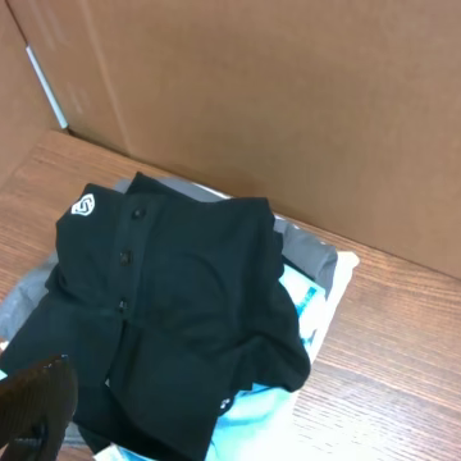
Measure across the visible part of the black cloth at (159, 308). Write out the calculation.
Real size ≈ 22.8 cm
Edges: (59, 264), (307, 373)
Apparent size = √((307 - 59)² + (373 - 264)²) = 271 px
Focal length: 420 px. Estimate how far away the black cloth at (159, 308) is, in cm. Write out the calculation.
Depth = focal length × real size / apparent size = 420 × 22.8 / 271 = 35.3 cm
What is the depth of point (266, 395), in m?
0.35
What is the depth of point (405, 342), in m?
0.51
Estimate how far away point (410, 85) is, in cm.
32.5
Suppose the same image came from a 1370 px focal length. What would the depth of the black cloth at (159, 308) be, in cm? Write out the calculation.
Depth = focal length × real size / apparent size = 1370 × 22.8 / 271 = 115.3 cm
